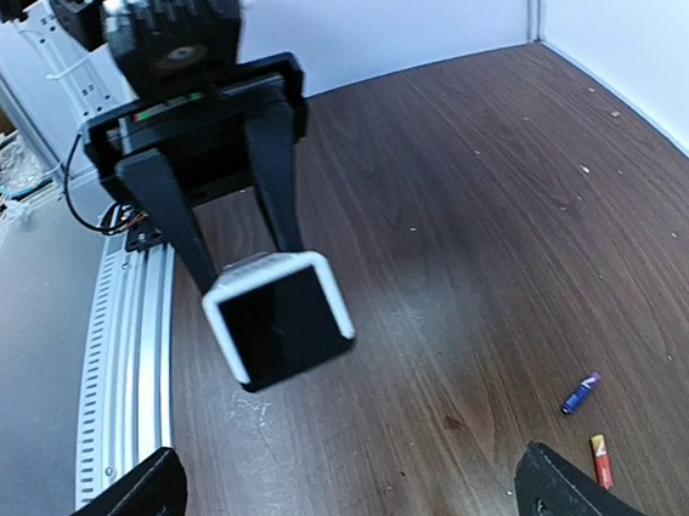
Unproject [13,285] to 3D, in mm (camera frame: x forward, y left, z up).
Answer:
(550, 568, -48)

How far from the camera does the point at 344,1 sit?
60.5 cm

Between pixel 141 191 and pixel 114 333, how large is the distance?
1.224ft

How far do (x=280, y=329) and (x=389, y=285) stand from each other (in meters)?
0.28

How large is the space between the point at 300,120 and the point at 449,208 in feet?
0.97

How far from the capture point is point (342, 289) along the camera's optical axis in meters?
0.41

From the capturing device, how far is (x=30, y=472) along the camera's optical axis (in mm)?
334

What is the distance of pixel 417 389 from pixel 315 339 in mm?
227

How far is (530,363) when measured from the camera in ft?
1.05

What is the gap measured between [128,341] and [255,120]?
14.91 inches

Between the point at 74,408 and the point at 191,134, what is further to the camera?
the point at 74,408

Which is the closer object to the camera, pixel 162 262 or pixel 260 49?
pixel 162 262

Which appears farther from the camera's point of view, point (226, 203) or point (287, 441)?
point (226, 203)

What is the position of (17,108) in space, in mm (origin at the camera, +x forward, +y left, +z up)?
(564, 609, 278)

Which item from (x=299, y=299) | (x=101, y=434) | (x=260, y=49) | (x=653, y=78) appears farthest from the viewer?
(x=260, y=49)

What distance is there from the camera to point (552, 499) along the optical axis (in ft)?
0.24

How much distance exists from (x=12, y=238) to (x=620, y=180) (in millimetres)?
1036

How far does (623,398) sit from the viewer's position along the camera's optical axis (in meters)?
0.28

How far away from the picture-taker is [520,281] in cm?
37.3

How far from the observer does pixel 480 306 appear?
366mm

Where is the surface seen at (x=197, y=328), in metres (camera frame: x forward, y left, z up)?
(0.421, 0.158, -0.076)

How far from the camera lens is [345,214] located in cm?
47.7

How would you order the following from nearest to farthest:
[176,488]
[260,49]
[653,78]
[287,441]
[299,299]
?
1. [176,488]
2. [299,299]
3. [287,441]
4. [653,78]
5. [260,49]
